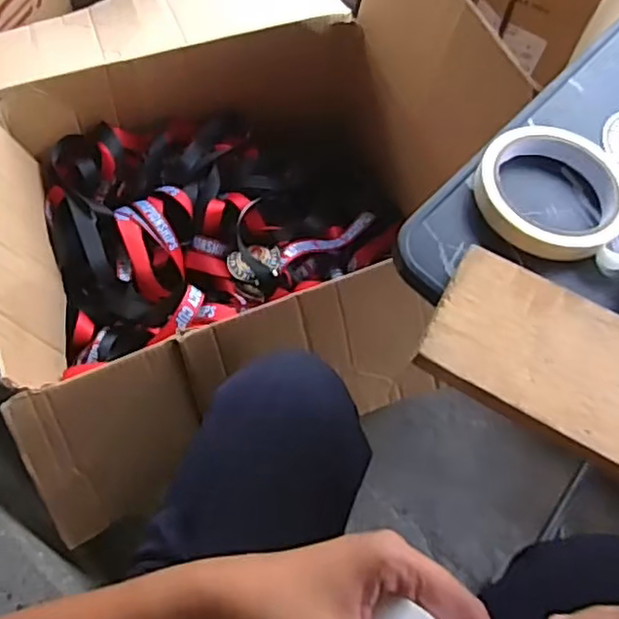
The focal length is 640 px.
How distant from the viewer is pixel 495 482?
104.8 cm

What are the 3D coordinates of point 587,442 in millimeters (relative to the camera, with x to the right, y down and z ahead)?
(142, 65, 368)

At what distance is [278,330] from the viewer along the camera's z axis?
0.729m

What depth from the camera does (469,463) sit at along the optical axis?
3.472 ft

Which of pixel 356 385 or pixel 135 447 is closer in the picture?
pixel 135 447

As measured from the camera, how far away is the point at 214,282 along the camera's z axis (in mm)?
933

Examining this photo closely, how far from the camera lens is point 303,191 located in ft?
3.521

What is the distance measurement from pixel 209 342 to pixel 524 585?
362mm

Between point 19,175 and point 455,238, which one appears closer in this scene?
point 455,238

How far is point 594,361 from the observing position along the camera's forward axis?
1.280 ft

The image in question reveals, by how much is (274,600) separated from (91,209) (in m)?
0.698

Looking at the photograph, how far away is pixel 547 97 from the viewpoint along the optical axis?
1.634ft

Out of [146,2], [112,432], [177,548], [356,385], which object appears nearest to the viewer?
[177,548]

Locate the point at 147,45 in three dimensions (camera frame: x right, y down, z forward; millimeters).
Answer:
(-234, -381, 858)

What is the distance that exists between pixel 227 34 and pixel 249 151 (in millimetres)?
207

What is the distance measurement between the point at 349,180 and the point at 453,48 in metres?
0.387

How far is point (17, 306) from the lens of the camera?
2.448ft

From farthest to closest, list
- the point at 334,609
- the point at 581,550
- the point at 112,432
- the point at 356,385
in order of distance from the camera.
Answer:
the point at 356,385
the point at 112,432
the point at 581,550
the point at 334,609

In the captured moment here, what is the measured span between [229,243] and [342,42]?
35.2cm

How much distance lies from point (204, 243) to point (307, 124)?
278 millimetres

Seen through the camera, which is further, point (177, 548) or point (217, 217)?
point (217, 217)

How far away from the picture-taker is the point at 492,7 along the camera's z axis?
1.060 metres

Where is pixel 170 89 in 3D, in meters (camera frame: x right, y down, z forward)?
(-0.209, -0.332, 0.908)
